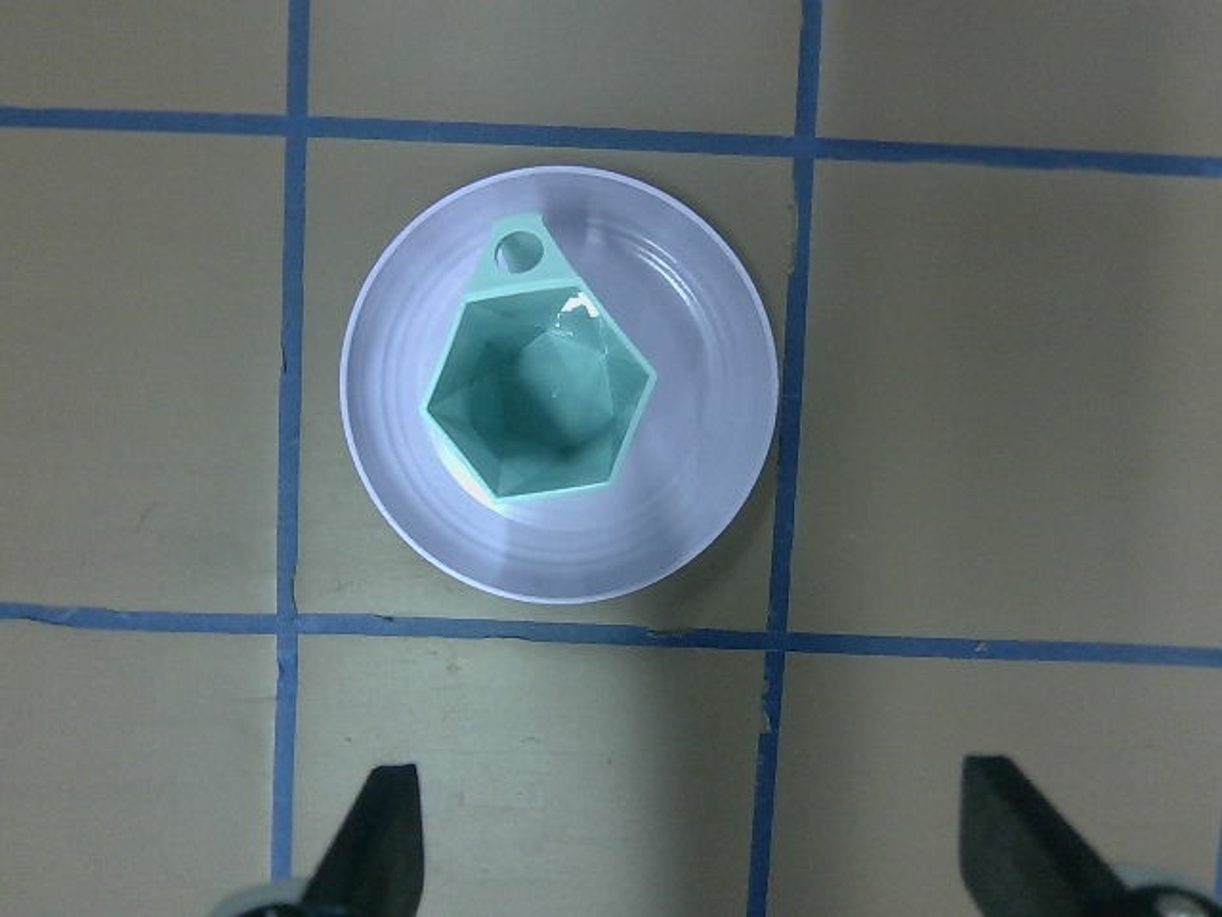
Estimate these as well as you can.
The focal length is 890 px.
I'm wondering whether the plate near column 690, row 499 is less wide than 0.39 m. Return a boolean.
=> true
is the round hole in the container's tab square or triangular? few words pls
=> Neither, it's round.
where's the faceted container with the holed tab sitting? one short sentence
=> It's sitting on the round dish.
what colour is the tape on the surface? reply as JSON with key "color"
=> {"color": "blue"}
